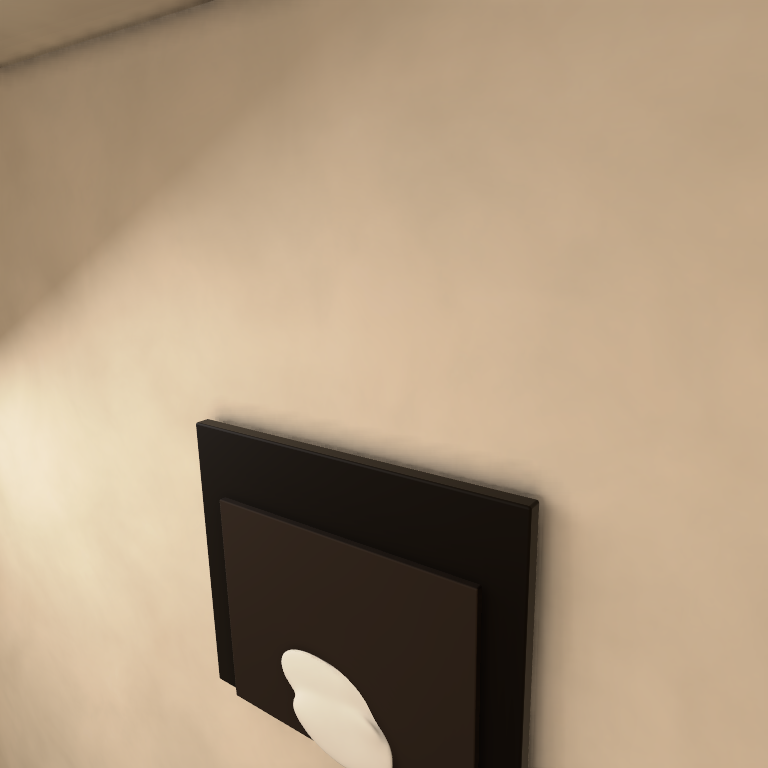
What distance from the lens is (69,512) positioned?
1528mm

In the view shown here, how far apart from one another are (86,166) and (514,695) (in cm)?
112.7

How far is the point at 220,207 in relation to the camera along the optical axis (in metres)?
1.010

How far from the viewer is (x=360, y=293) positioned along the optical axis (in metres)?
0.884

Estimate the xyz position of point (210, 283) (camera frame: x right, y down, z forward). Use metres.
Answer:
(-0.282, -0.163, 1.062)

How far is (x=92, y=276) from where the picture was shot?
1.262 meters

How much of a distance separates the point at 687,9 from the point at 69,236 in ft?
3.700

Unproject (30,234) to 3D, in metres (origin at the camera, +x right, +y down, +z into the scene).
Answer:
(-0.740, -0.313, 1.367)

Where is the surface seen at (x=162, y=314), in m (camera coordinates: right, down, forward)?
(-0.392, -0.123, 1.155)

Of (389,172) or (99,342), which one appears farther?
(99,342)

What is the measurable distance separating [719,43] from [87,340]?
1.184 metres

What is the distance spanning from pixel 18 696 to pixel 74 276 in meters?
1.436

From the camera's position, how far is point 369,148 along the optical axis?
827 mm

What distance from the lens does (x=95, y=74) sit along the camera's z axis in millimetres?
1125

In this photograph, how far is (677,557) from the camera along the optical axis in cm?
70.4

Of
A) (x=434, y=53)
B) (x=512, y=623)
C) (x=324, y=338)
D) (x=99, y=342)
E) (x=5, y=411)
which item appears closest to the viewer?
(x=434, y=53)

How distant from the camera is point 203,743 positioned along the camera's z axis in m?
1.385

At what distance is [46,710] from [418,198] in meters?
1.877

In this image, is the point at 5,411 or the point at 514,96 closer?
the point at 514,96

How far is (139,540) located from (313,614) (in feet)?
1.796

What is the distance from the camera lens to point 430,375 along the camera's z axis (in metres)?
0.844

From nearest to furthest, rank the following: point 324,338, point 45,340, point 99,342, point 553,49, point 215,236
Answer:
point 553,49, point 324,338, point 215,236, point 99,342, point 45,340

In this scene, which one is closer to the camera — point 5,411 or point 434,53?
point 434,53
